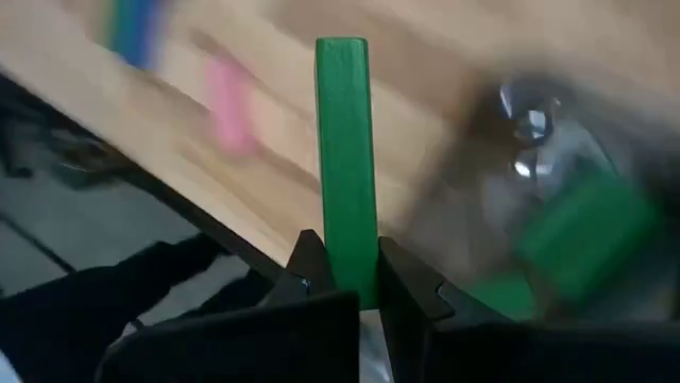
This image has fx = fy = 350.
> Tell me how far into the scene point (373, 62) sits, measured from the camera.
24.8cm
> Depth of point (370, 189) from the viewer?
9.6cm
> Say the depth of the green block at (345, 160).
9.5cm
> Point (626, 125) or point (136, 175), farther from camera?
point (136, 175)
> Point (629, 153) is it farther from camera than point (236, 247)? Write 1 for yes and 0 for no.
0
> What distance separates point (588, 186) from the camera?
22.1cm
